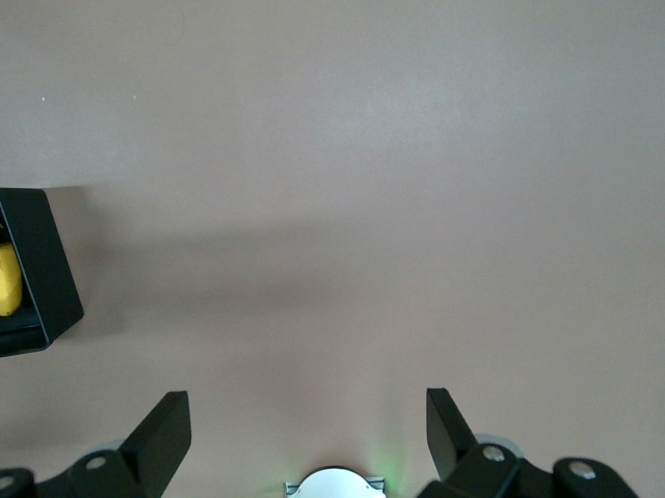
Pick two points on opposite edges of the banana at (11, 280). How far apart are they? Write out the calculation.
True size: about 9.8 cm
Opposite edges: (11, 245), (11, 314)
Size in the image = 314 - 245 = 69 px
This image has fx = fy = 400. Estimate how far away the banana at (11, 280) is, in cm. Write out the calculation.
Distance from the camera = focal length * true size / size in the image = 400 * 9.8 / 69 = 56.8 cm
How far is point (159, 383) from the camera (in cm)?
70.9
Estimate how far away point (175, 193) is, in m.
0.634
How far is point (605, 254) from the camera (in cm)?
64.4
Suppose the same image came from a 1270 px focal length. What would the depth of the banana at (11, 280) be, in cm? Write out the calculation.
Distance from the camera = focal length * true size / size in the image = 1270 * 9.8 / 69 = 180.4 cm
